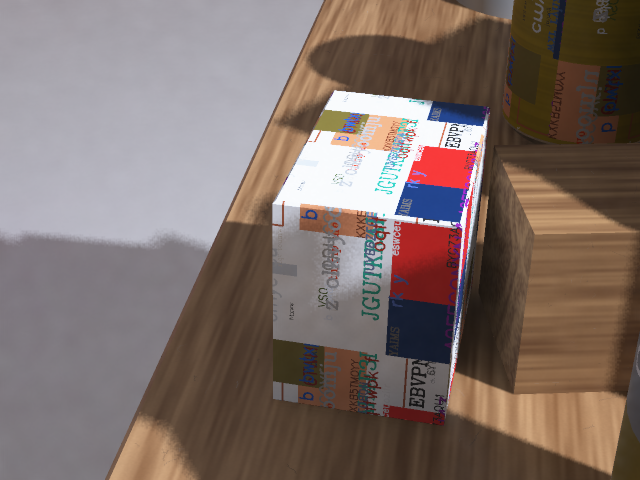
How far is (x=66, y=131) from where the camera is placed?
237.6cm

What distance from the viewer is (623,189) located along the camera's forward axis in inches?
13.29

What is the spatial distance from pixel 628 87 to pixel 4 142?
2.018 metres

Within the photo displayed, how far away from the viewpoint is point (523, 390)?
34.2cm

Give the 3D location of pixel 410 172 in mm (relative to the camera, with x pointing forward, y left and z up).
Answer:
(319, -25, 19)

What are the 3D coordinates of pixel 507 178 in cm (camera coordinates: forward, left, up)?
(34.5, -5.6, 1.9)

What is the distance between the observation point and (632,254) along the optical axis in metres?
0.320

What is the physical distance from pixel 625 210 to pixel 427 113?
0.222 feet

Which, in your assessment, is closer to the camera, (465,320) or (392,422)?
(392,422)

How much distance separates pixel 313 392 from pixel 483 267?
8.2cm

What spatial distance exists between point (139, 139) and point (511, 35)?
1921mm

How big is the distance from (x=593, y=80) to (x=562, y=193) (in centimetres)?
14.2

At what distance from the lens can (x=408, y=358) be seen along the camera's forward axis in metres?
0.319

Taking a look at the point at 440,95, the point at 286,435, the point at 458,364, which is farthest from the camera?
the point at 440,95

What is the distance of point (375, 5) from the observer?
25.17 inches

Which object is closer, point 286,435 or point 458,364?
point 286,435

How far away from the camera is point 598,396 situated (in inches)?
13.48

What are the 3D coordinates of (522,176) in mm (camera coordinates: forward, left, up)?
(344, -61, 19)

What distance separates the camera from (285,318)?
32.2 centimetres

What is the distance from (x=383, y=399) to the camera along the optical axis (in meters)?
0.328

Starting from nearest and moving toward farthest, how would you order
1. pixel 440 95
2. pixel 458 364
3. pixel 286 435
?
1. pixel 286 435
2. pixel 458 364
3. pixel 440 95

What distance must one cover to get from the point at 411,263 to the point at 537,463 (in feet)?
0.221

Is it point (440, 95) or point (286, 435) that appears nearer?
point (286, 435)
